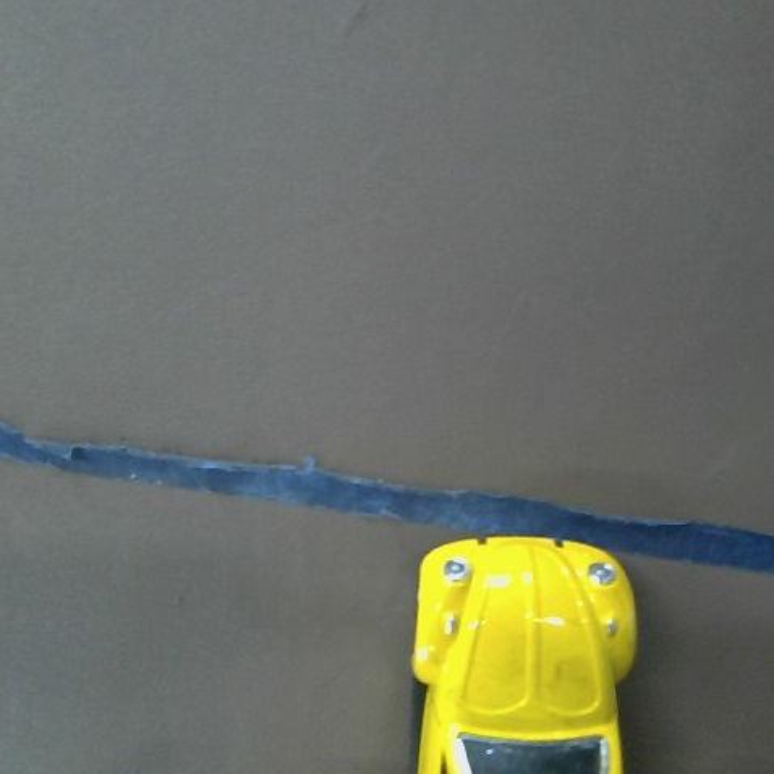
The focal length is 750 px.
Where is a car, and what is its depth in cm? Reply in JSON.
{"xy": [525, 619], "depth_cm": 15.7}
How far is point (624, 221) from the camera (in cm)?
17.7
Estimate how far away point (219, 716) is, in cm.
18.3
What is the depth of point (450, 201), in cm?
17.7
